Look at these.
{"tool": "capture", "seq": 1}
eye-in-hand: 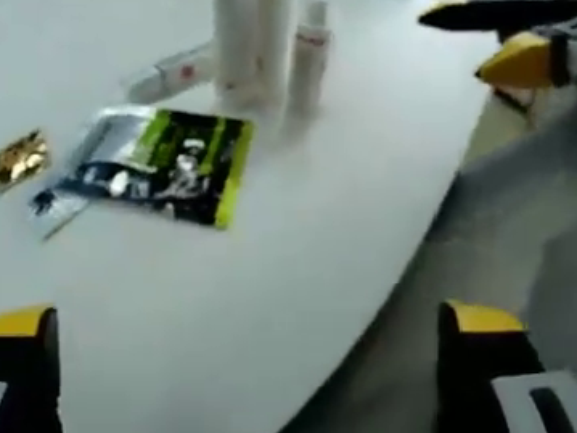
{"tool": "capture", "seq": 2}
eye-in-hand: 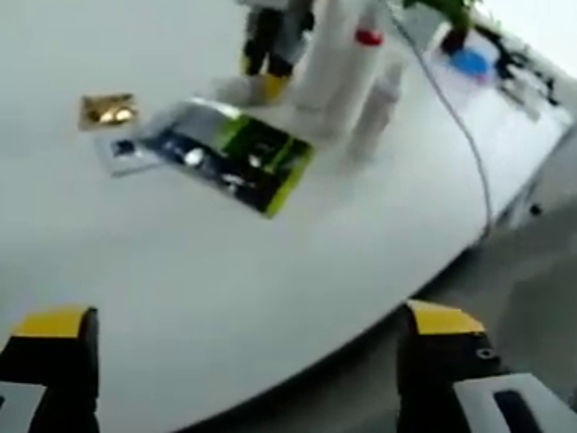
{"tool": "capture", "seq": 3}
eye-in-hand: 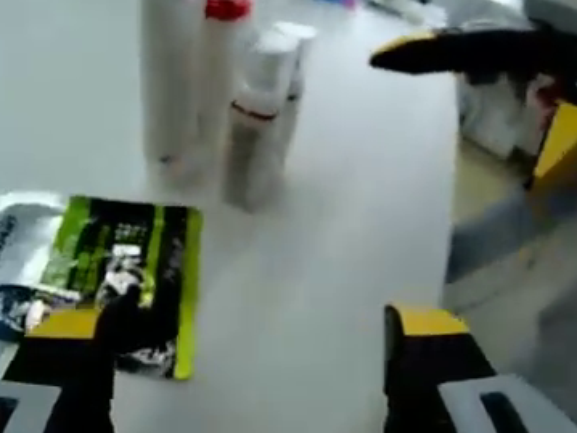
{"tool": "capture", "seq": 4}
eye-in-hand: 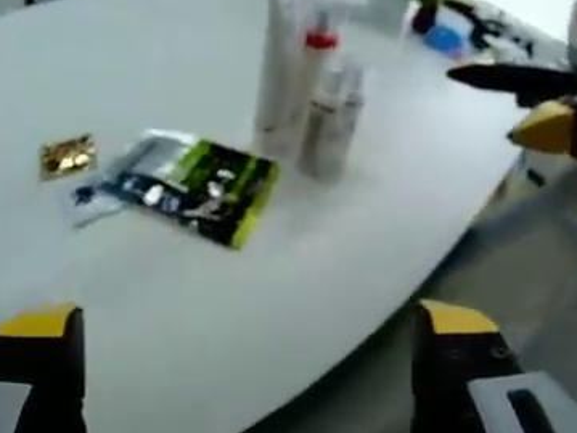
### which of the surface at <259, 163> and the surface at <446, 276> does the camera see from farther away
It's the surface at <259, 163>.

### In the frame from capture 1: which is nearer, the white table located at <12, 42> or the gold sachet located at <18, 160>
The gold sachet is in front.

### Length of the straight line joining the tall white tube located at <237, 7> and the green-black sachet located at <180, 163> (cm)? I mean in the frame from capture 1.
Somewhere around 13.8cm.

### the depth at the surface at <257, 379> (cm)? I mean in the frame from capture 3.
Depth: 17.1cm.

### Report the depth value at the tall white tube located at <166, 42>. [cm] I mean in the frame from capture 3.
15.2cm or so.

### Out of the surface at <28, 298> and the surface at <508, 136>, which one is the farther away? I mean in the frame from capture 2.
the surface at <508, 136>

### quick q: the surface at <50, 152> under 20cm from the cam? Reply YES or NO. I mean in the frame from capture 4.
NO

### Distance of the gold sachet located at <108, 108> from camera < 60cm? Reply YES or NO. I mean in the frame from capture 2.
YES

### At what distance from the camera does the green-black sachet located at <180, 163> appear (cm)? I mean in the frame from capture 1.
Looks like 26.8cm.

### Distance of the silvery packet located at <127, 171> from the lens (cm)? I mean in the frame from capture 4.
Somewhere near 30.5cm.

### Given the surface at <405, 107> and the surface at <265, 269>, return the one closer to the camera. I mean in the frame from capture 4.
The surface at <265, 269> is closer.

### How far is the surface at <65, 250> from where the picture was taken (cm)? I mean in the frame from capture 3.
Estimated at 18.1cm.

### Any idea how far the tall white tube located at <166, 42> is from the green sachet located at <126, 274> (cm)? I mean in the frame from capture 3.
I'd say 13.5cm.

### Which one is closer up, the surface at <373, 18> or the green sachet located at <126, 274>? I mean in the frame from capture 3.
The closer one is the green sachet located at <126, 274>.

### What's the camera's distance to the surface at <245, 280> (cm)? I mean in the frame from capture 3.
Looks like 20.9cm.

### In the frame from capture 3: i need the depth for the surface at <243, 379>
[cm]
That's 17.0cm.

